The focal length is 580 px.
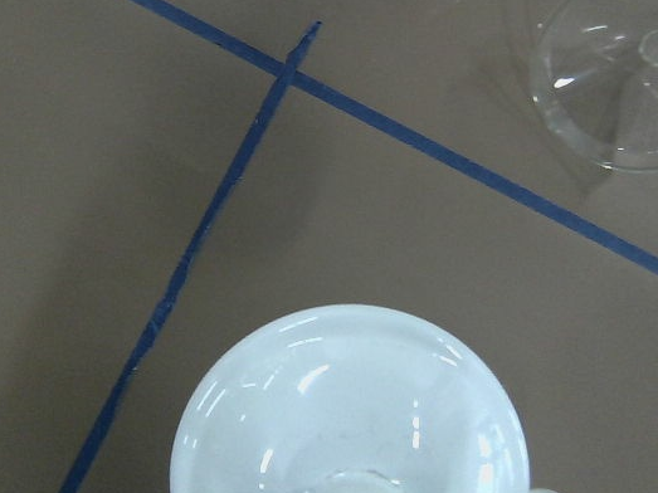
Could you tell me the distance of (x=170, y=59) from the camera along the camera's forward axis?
34.6 cm

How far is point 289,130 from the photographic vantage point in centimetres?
35.0

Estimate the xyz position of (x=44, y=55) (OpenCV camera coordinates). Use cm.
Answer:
(-16.9, -11.3, 34.1)

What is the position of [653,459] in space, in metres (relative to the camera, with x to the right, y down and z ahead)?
(0.193, 0.127, 0.351)

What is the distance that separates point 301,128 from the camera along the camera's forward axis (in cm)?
35.0

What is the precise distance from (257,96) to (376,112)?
0.073 metres

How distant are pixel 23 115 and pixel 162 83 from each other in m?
0.084

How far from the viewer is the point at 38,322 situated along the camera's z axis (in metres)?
0.340

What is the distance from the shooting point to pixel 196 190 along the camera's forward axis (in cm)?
34.3

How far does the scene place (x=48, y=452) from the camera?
338mm

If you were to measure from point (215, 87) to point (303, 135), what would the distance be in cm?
6.0

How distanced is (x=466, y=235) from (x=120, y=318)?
209mm

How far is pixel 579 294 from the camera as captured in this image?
0.353 m

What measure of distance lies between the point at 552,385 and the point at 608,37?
213mm

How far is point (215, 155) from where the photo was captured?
0.344 m

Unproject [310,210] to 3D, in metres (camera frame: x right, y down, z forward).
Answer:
(-0.011, -0.021, 0.344)

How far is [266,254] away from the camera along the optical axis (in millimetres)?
343

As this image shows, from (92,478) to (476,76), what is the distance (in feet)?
1.089
